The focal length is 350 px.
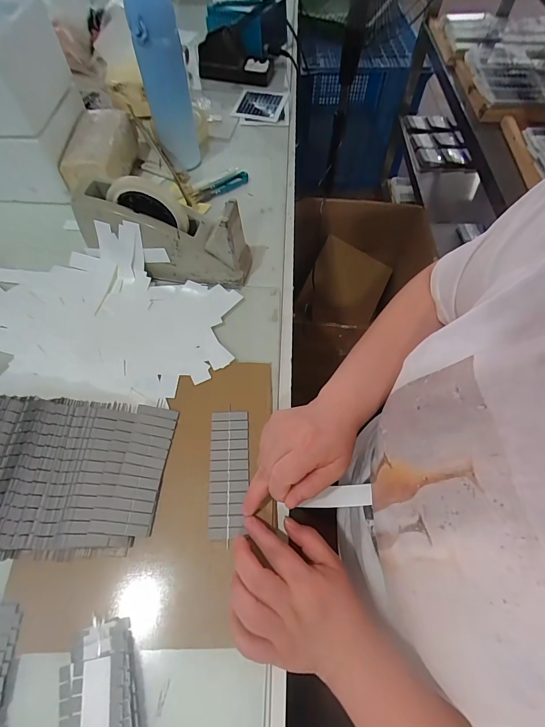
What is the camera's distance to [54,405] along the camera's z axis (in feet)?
1.134

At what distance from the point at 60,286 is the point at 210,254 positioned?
0.205m

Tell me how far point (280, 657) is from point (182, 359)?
0.300 meters

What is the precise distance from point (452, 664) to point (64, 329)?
48.5 centimetres

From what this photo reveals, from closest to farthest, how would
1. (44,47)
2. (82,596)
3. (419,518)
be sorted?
(419,518) < (82,596) < (44,47)

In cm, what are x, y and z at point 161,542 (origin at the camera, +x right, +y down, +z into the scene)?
(-10.4, 16.7, 32.8)

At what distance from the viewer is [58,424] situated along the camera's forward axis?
34.1cm

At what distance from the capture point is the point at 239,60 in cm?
74.5

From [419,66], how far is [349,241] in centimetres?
79.3

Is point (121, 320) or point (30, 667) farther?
point (121, 320)

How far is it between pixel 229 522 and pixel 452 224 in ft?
3.585

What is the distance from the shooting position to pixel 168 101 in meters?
0.552

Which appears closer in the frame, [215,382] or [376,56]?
[215,382]

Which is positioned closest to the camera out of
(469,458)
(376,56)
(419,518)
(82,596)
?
(469,458)

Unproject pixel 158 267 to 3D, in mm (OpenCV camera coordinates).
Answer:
(-153, -129, 473)

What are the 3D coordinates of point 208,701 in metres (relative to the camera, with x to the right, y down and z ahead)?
(-0.051, 0.272, 0.284)

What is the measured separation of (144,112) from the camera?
0.665 m

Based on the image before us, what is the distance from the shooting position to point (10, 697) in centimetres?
27.8

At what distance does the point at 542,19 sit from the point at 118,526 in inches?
64.40

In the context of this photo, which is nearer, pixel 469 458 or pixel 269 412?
pixel 469 458

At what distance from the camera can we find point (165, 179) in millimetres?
603

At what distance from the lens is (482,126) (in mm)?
863

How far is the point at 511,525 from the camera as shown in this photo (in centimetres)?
21.0
